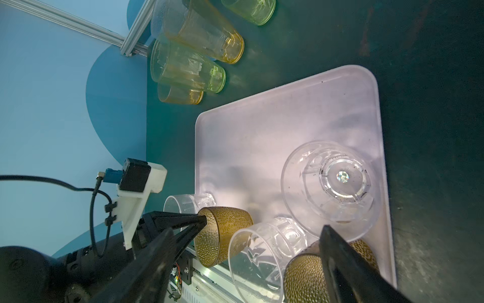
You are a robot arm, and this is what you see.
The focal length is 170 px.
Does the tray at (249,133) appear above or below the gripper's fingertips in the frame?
The tray at (249,133) appears above the gripper's fingertips in the frame.

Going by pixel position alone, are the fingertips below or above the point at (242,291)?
The fingertips appear above the point at (242,291) in the shot.

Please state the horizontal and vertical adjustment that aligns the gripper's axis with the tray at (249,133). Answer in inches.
It's 0.6in to the right and 2.0in down in the gripper's frame.

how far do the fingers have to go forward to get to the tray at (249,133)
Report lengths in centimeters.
Approximately 24.0cm.

